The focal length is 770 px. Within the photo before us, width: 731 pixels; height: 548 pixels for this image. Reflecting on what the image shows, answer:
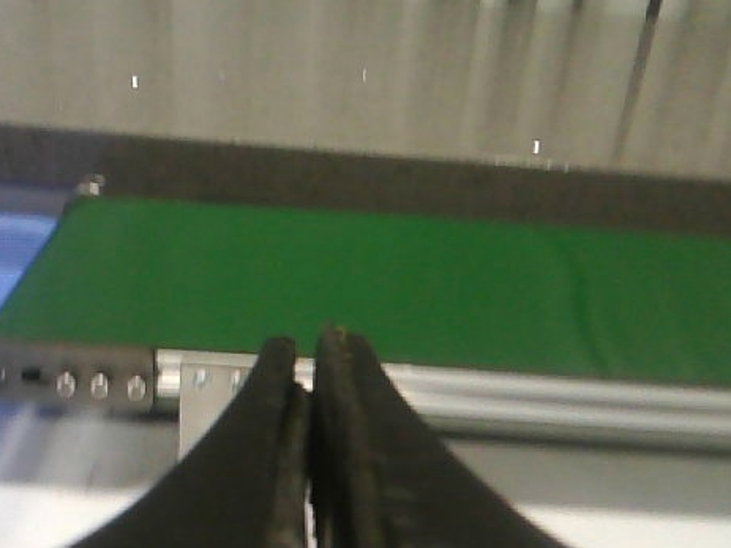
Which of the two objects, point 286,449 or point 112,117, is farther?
point 112,117

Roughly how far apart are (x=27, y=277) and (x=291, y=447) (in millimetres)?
321

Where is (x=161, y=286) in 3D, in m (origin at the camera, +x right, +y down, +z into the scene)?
(-0.100, 0.006, 0.376)

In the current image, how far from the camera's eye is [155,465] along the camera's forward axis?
372 millimetres

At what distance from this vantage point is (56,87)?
21.85 inches

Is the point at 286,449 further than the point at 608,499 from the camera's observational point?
No

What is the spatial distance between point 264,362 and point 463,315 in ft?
0.921

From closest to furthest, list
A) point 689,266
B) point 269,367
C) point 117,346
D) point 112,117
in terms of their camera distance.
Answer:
1. point 269,367
2. point 117,346
3. point 689,266
4. point 112,117

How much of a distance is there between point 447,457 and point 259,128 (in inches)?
18.11

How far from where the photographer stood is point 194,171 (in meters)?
0.501

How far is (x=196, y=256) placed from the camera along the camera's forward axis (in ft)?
1.333

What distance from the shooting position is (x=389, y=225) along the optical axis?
1.522ft

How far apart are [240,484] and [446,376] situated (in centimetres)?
27.5

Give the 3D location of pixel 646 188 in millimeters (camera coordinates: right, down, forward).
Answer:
(185, -57, 524)

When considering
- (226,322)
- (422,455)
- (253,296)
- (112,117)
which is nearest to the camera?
(422,455)

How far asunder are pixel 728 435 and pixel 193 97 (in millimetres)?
411

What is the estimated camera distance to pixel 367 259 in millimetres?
423

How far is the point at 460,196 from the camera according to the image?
1.705ft

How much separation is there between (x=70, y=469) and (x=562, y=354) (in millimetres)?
233

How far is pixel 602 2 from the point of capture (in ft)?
3.704

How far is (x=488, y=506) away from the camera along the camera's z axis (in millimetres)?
73

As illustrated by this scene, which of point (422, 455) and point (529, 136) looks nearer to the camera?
point (422, 455)

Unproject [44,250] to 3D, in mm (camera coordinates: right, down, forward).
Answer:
(-167, -12, 396)
